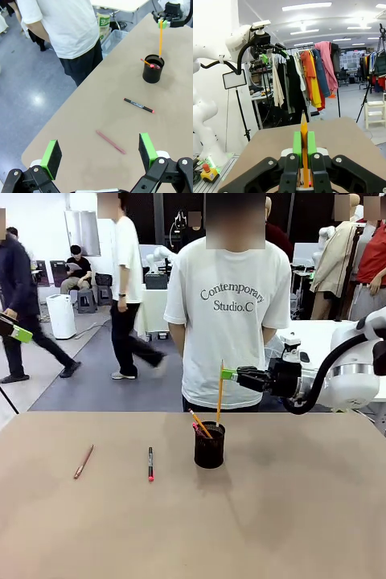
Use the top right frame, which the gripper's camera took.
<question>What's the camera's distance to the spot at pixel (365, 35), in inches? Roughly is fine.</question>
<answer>205 in</answer>
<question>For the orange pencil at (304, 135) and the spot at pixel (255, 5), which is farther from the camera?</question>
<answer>the spot at pixel (255, 5)</answer>
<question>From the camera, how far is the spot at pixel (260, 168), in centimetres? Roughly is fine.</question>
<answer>10 cm</answer>
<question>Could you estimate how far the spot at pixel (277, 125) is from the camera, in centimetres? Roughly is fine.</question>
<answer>314 cm</answer>
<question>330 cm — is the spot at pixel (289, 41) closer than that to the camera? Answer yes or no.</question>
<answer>no</answer>
